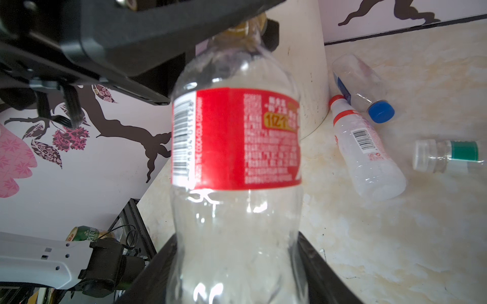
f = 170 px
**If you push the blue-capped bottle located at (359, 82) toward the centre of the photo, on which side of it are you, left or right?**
right

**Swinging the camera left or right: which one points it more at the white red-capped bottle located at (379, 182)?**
right

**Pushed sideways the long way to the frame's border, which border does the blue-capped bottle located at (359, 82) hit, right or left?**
left

